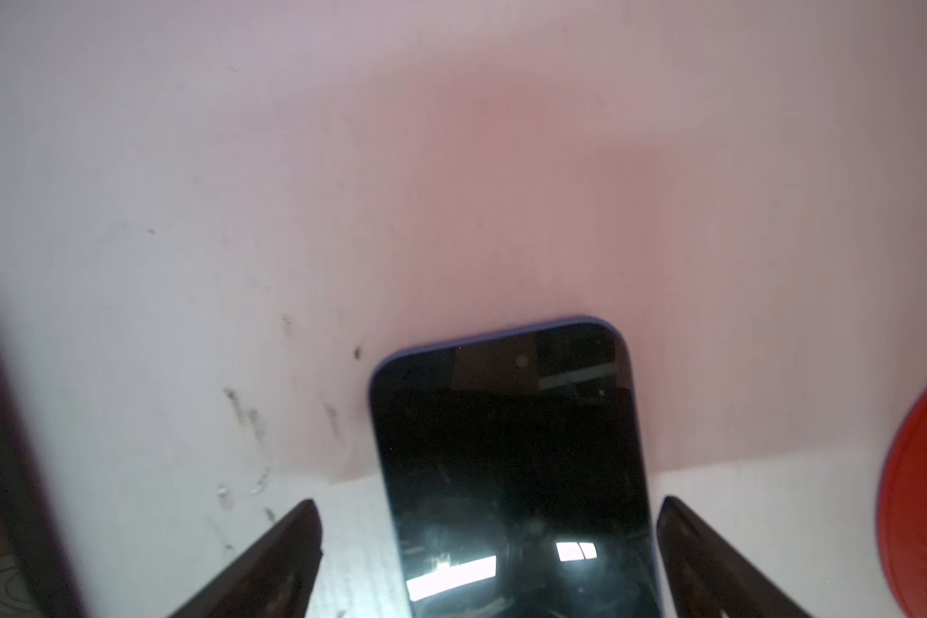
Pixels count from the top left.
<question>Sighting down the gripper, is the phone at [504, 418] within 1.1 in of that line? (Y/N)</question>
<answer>Y</answer>
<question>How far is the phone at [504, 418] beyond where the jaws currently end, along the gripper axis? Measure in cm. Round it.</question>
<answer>2 cm</answer>
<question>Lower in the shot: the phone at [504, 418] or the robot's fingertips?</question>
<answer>the robot's fingertips</answer>
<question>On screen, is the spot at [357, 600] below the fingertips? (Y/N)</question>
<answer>Y</answer>
